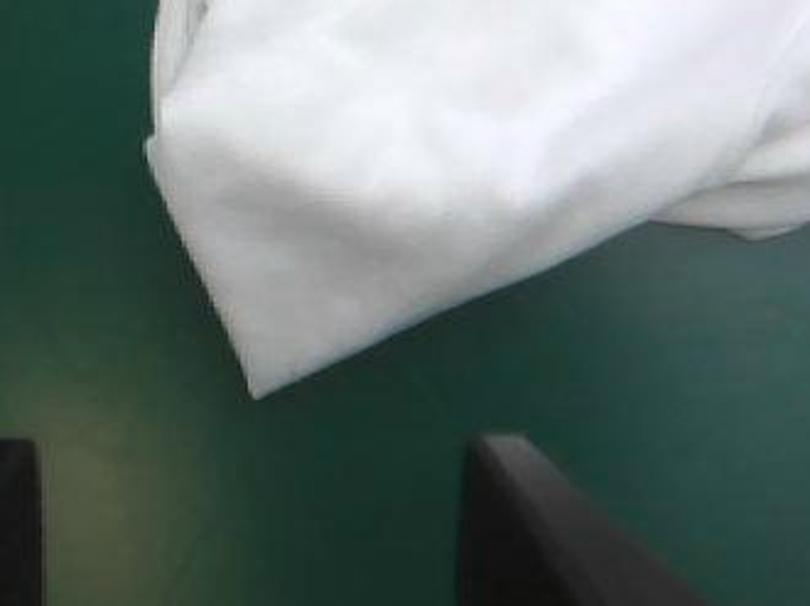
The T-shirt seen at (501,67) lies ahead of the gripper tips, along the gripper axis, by 0.148 m.
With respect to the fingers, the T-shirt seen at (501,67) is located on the right.
